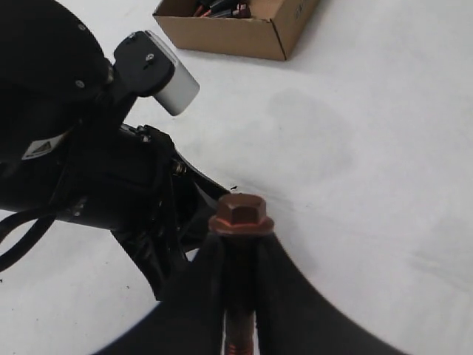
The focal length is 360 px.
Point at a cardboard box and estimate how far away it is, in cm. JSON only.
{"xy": [268, 36], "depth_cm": 31.6}
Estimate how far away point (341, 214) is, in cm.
25.5
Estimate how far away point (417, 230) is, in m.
0.233
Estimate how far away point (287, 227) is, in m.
0.266
